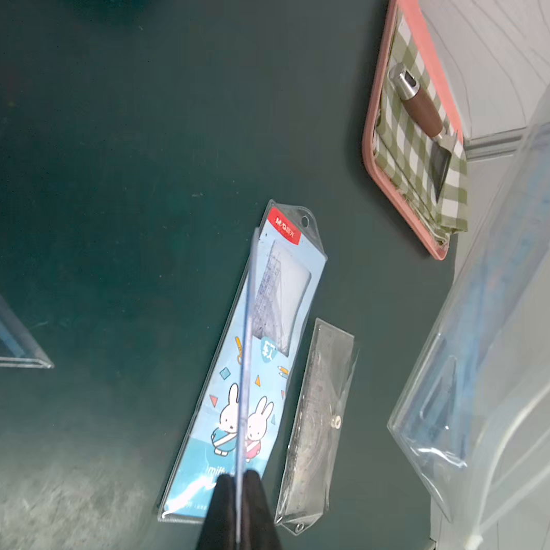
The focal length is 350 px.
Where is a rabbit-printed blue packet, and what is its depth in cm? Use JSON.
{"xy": [289, 247], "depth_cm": 28.4}
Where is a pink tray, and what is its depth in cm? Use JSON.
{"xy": [386, 40], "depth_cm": 37.0}
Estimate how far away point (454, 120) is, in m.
0.541
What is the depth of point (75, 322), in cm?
17.5
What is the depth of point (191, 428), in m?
0.228
